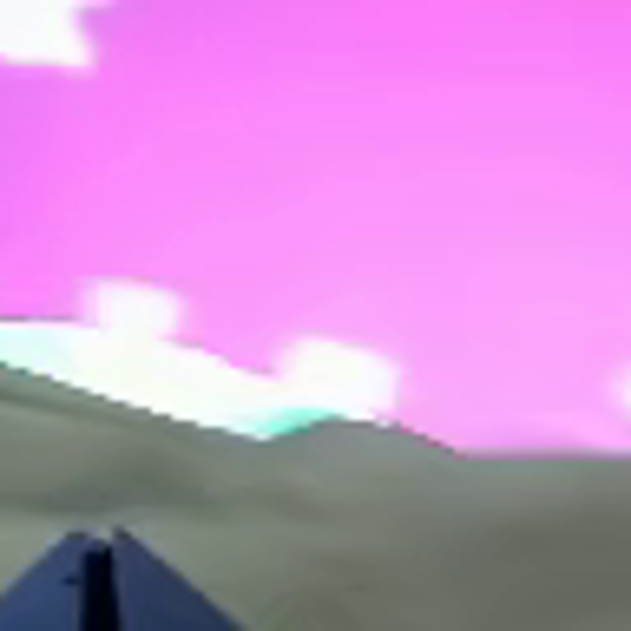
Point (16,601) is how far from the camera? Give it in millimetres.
139 mm
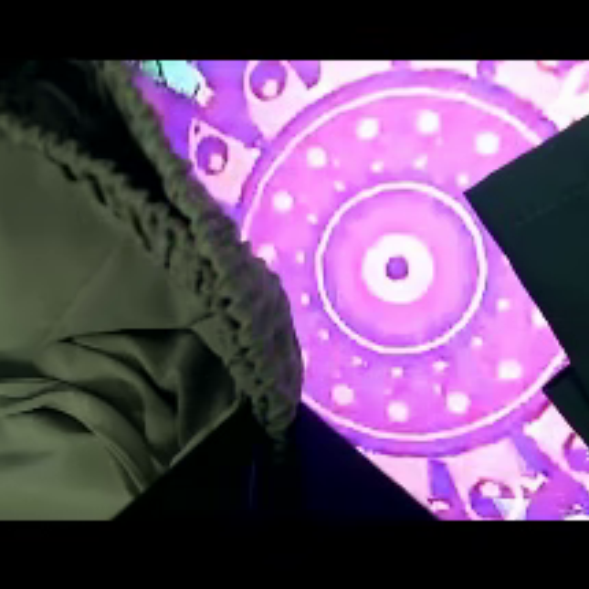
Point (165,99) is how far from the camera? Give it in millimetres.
273 mm
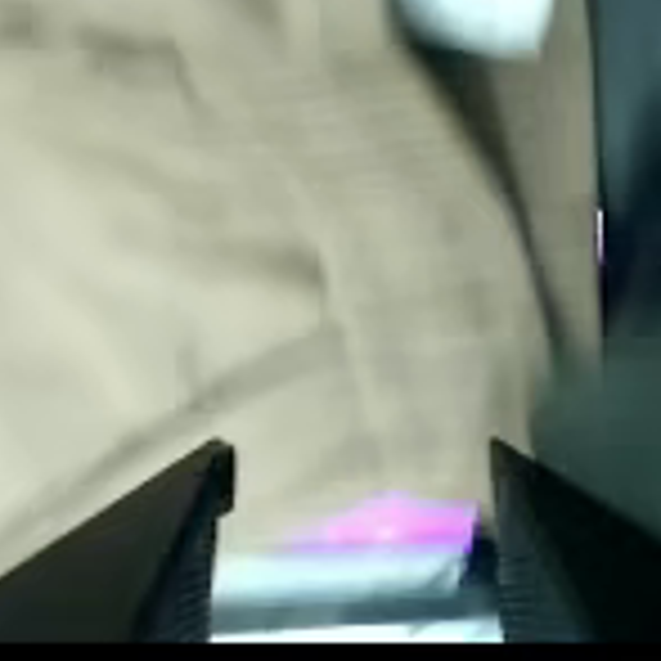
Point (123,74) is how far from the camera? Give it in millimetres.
291 mm
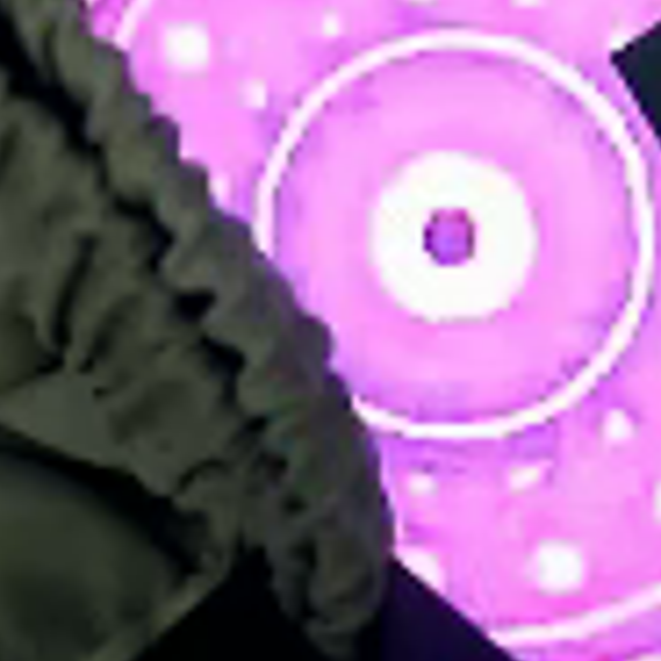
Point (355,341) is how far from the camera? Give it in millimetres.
273 mm
